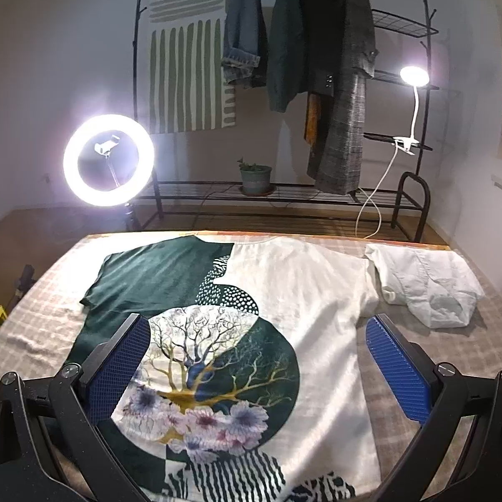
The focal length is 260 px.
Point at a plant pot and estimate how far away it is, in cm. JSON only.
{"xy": [255, 176], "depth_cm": 112.9}
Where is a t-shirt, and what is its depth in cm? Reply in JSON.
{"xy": [305, 289], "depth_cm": 47.0}
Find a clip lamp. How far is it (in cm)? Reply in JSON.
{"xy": [413, 76], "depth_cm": 65.3}
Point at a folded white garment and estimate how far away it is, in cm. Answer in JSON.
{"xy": [425, 280], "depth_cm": 43.1}
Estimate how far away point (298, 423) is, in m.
0.25
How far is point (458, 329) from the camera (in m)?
0.35
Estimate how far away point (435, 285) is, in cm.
41.1
